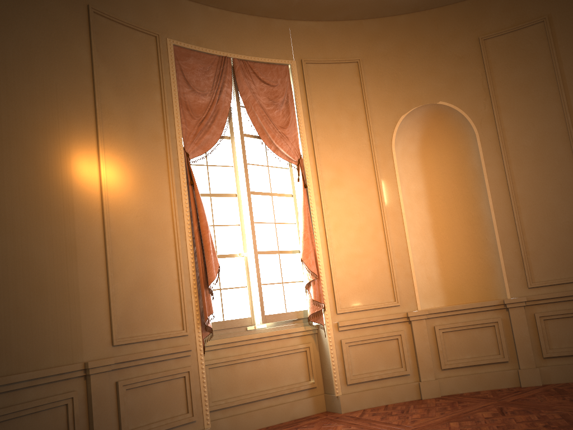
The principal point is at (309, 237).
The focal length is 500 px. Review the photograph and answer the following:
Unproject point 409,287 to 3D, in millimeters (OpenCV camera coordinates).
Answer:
(1070, 528, 5285)

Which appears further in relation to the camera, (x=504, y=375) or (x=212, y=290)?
(x=504, y=375)

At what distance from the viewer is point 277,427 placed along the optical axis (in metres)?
4.67

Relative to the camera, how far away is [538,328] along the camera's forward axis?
5.05 meters

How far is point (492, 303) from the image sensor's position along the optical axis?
5166 millimetres

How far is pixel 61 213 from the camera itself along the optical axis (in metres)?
3.58

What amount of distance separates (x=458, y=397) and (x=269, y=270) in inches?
89.1

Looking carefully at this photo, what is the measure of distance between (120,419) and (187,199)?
1.93 meters

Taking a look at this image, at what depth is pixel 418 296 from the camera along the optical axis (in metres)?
5.27

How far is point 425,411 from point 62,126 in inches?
152

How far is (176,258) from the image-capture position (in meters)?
4.34

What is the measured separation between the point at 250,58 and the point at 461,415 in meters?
4.04

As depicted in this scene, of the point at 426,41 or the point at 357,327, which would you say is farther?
the point at 426,41

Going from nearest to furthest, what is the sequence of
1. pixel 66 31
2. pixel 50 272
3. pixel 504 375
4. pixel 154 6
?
pixel 50 272
pixel 66 31
pixel 154 6
pixel 504 375

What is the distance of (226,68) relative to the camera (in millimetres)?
5103

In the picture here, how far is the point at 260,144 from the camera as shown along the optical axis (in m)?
5.29

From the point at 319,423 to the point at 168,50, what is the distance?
3.79 metres

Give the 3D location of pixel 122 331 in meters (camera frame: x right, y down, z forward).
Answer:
(-1.44, 0.72, 3.83)

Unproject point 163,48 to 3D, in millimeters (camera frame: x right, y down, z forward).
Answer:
(-1378, -1790, 4691)

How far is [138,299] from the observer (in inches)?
157

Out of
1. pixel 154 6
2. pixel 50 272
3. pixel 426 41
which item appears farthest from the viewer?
pixel 426 41

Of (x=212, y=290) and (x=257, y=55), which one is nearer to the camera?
(x=212, y=290)

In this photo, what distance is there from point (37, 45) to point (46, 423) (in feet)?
8.76
